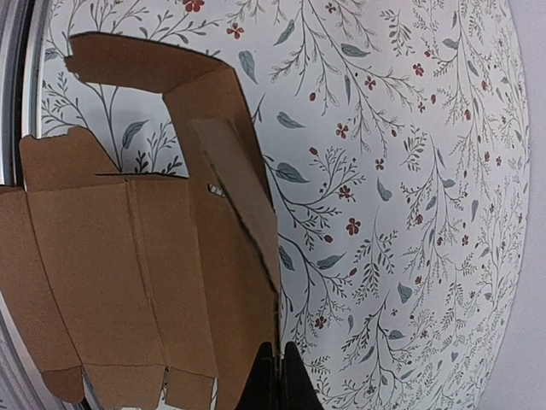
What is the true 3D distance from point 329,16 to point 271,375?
Around 29.4 cm.
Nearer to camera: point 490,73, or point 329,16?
Point 329,16.
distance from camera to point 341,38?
Around 25.0 cm.
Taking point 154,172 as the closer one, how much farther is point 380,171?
Around 6.6 cm.
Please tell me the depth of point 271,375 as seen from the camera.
Around 6.8 cm.
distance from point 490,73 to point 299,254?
Around 40.4 cm.
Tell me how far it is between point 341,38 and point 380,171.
Around 13.9 cm.
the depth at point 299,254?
Around 26.4 cm.
